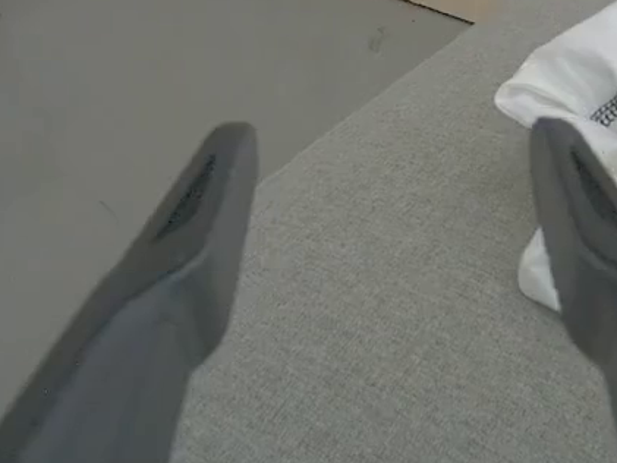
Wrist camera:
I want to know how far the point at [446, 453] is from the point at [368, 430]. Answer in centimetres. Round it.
3 cm
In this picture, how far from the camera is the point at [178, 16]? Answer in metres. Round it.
1.31 m
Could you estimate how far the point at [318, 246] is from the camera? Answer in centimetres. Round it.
32 cm
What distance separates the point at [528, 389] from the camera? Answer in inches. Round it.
10 in
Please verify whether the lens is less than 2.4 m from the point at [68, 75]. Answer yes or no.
yes
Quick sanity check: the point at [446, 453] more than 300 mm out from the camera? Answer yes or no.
no
